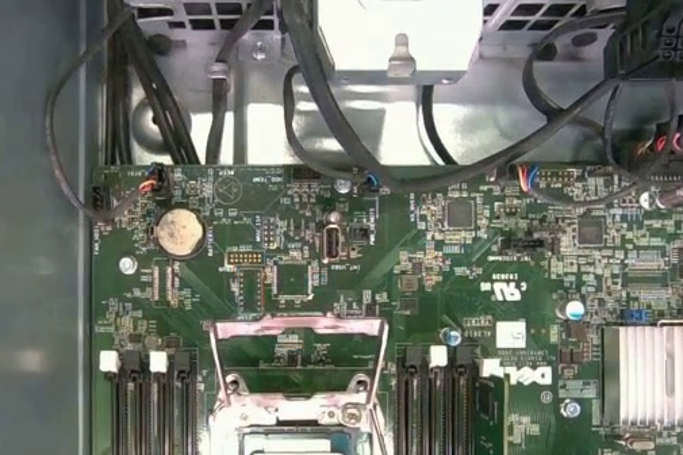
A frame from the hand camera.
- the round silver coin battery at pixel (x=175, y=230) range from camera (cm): 23.2
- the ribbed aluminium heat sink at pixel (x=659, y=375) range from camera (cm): 22.7
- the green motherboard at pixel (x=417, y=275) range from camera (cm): 23.7
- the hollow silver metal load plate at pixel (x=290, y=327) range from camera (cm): 23.6
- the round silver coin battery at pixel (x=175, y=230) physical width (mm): 20
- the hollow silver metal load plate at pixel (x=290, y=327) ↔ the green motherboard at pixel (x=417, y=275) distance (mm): 61
